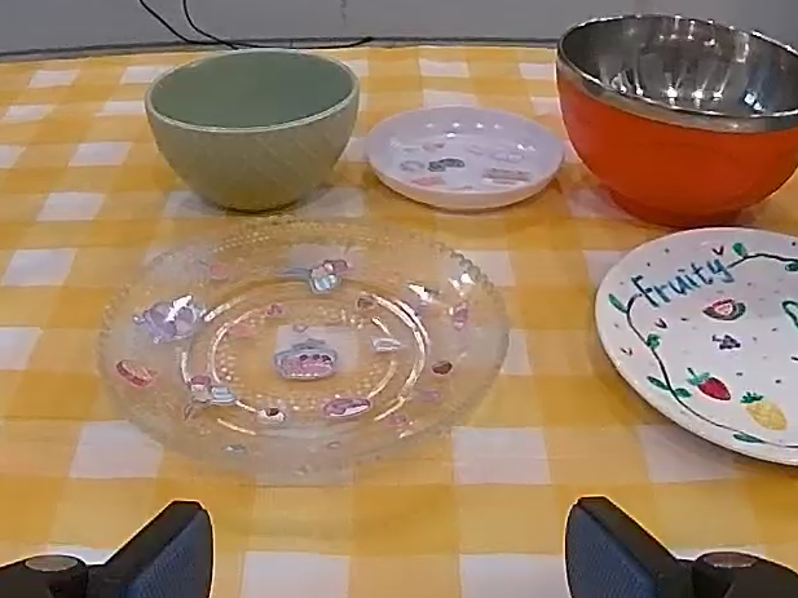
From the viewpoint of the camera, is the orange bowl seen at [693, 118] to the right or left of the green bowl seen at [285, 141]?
Right
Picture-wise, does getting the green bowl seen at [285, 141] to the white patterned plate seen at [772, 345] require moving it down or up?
Down
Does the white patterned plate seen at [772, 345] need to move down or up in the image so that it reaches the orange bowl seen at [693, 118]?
Up
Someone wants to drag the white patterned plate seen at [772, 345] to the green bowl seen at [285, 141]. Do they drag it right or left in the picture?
Left
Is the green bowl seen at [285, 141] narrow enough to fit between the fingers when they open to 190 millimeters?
Yes
